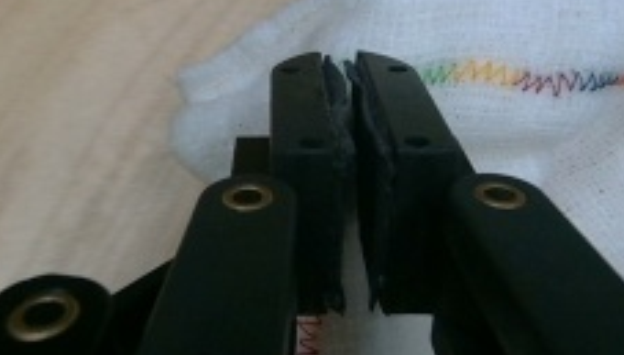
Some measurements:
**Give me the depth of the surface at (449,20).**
Close to 11.0 centimeters.

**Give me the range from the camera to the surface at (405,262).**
The camera is 8.6 centimeters from the surface at (405,262).

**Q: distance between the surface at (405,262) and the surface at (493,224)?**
approx 1.8 centimeters

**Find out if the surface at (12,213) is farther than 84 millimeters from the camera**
Yes.

